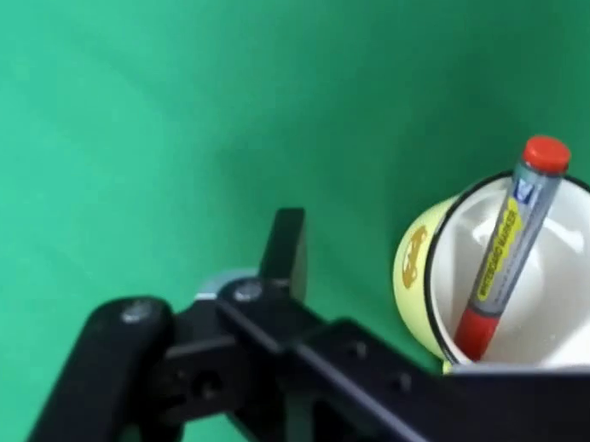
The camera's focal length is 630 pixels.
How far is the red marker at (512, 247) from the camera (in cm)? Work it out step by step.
Actual span ≈ 1.7 cm
Edge pixels: (491, 238), (529, 255)
Span in the image = √((529 − 491)² + (255 − 238)²) = 42 px
Distance from the camera = focal length × actual span ÷ span in the image = 630 × 1.7 ÷ 42 = 25.5 cm
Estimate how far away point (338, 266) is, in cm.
32.7
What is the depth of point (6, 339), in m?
0.294
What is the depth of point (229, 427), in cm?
30.7
